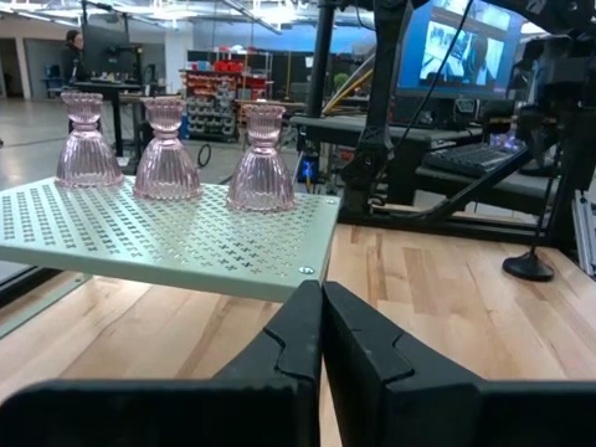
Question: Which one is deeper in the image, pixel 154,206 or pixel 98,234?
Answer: Pixel 154,206

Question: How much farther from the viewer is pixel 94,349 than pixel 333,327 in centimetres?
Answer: 29.1 centimetres

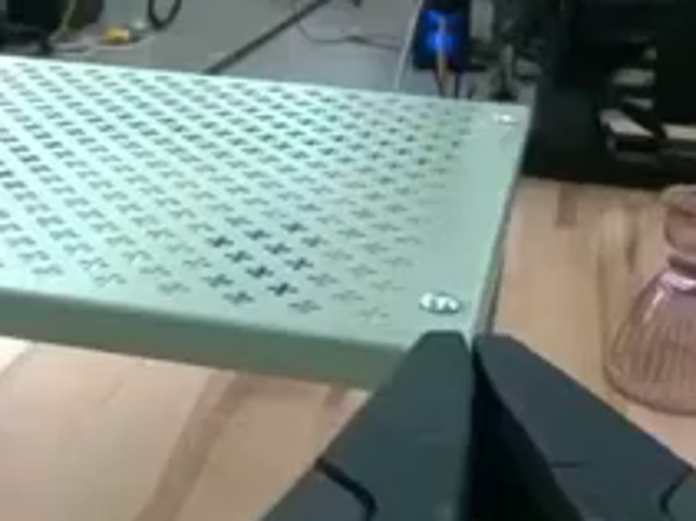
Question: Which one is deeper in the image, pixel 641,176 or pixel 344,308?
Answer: Pixel 641,176

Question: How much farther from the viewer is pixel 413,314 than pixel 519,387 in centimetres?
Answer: 14.9 centimetres

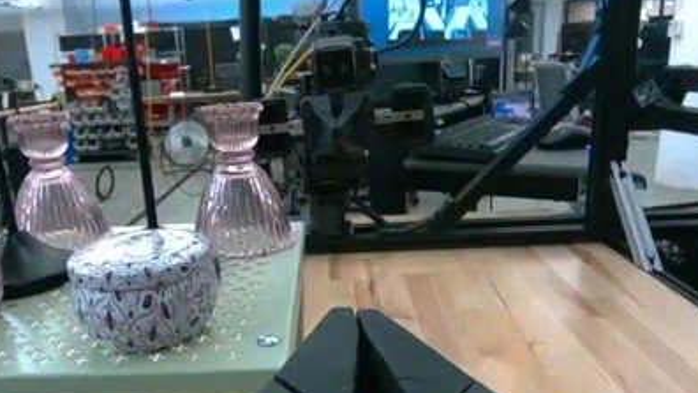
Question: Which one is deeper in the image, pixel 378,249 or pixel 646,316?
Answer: Pixel 378,249

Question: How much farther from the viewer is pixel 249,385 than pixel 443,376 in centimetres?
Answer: 14.6 centimetres

